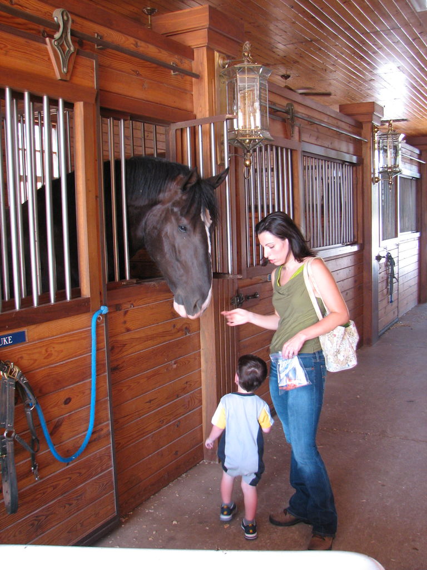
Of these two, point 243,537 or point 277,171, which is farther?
point 277,171

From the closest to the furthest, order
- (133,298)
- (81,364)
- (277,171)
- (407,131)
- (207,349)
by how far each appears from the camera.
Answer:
(81,364), (133,298), (207,349), (277,171), (407,131)

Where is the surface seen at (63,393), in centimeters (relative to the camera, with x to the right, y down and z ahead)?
(-54, 39, 182)

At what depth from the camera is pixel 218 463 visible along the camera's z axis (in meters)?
2.76

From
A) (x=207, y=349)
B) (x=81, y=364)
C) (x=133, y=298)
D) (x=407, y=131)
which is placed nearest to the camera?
(x=81, y=364)

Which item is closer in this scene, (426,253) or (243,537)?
(243,537)

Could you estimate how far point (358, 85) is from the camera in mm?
5570

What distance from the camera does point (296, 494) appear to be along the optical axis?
85.6 inches

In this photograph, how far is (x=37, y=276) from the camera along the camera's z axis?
1767mm

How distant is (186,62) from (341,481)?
89.8 inches

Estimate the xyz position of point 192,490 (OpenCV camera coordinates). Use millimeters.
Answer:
(-104, 1000, 2477)

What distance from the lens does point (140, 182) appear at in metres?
2.20

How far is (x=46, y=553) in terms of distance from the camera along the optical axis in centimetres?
68

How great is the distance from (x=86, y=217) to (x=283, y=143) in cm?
203

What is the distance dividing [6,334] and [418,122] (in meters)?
7.72

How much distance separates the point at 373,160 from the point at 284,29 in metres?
2.20

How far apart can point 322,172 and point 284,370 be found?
311cm

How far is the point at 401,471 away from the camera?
2654 millimetres

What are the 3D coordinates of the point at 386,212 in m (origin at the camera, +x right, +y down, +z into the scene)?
(2.23, -0.93, 6.53)

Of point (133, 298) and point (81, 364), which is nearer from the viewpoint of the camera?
point (81, 364)

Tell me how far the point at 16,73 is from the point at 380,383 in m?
3.59

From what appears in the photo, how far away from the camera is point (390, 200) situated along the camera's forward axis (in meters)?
6.69

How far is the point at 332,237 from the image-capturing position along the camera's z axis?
4.78 meters
